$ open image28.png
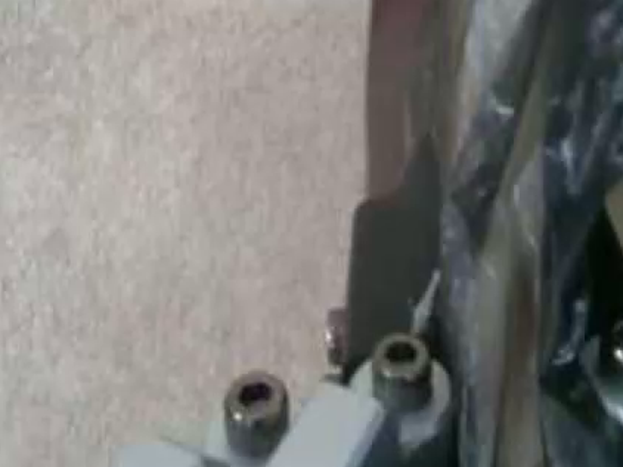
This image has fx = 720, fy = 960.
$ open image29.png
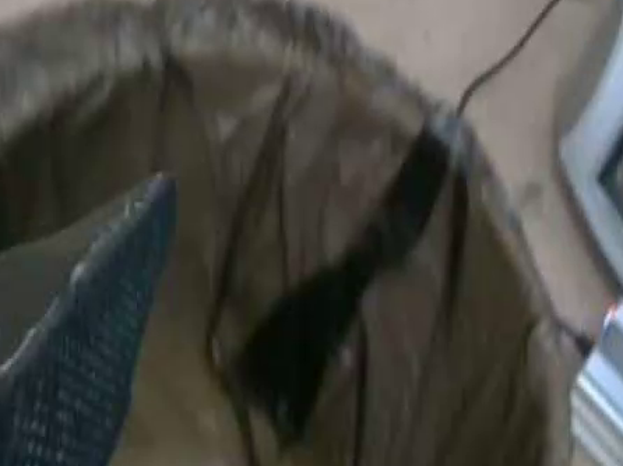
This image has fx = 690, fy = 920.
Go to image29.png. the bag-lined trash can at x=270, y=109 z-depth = 0.35 meters
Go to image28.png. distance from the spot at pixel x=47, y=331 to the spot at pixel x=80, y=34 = 0.12 meters
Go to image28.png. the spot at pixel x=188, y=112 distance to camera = 0.36 meters
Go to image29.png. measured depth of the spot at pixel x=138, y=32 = 0.32 meters
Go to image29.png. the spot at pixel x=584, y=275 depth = 0.77 meters
